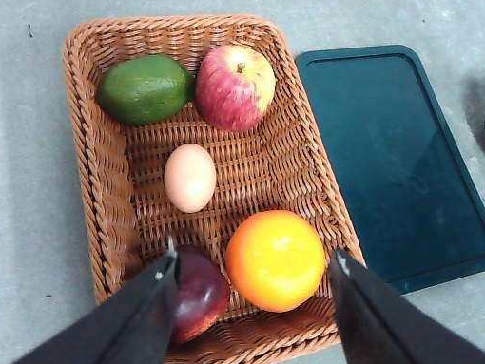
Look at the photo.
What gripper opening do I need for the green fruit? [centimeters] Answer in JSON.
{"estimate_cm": 5.4}
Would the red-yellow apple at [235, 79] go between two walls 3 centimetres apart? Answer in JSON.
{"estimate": false}
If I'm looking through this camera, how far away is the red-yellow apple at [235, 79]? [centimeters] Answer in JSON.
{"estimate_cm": 35.9}
